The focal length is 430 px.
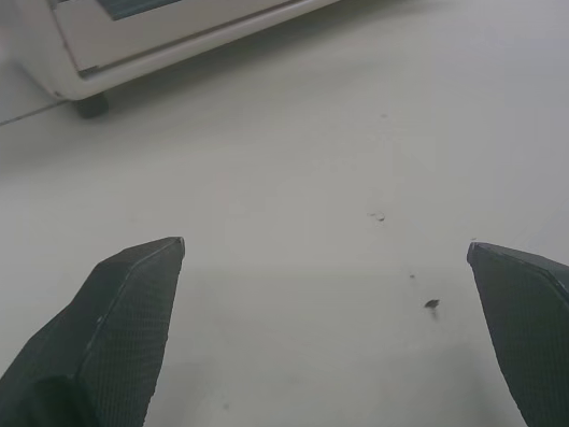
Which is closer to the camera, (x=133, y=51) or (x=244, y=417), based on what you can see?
(x=244, y=417)

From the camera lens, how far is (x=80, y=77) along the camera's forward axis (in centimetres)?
19.7

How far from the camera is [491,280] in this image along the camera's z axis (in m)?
0.091

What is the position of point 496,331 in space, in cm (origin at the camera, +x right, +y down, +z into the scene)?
(4.4, 2.5, 8.6)

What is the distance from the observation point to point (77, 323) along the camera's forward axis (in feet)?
0.209

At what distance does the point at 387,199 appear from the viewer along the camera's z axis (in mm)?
156

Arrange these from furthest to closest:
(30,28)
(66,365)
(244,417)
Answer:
(30,28) > (244,417) > (66,365)

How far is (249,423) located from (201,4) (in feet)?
0.635

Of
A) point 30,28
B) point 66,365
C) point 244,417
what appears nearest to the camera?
point 66,365

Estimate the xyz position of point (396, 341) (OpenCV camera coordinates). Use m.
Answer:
(0.030, 0.034, 0.112)

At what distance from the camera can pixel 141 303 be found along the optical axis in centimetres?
7.6

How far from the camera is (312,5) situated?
0.253 meters

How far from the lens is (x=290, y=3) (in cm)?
24.7

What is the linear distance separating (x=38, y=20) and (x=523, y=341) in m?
0.203

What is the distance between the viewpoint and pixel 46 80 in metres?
0.205

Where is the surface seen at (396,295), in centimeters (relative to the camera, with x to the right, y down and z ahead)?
(3.3, 2.4, 12.3)

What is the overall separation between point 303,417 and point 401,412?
2.3 centimetres

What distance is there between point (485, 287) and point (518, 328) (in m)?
0.017

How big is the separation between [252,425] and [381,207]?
0.087 meters

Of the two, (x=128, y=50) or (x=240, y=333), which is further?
(x=128, y=50)

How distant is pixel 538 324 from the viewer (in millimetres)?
71

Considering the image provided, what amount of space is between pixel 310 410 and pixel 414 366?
0.094ft
